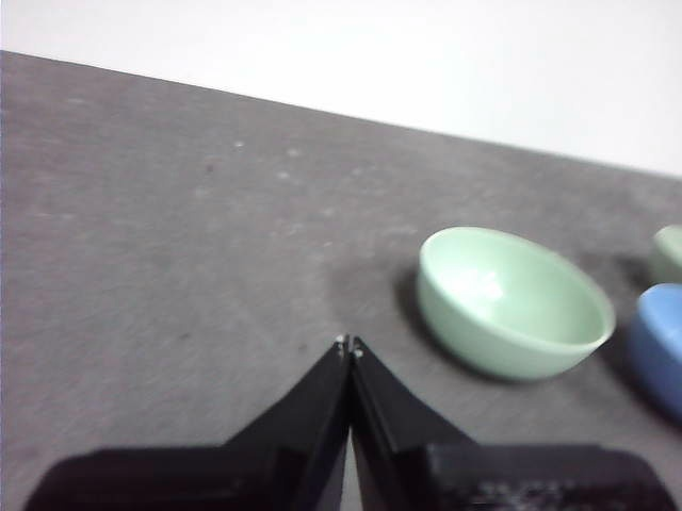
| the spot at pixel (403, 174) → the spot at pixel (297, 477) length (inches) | 22.7 |
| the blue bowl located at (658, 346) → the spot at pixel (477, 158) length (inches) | 18.5 |
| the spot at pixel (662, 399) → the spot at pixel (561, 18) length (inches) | 24.3 |
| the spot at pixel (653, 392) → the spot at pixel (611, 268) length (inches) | 8.7 |
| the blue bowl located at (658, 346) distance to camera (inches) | 13.3 |
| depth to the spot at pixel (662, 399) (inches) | 13.5 |
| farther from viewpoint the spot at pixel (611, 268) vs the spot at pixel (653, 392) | spot at pixel (611, 268) |
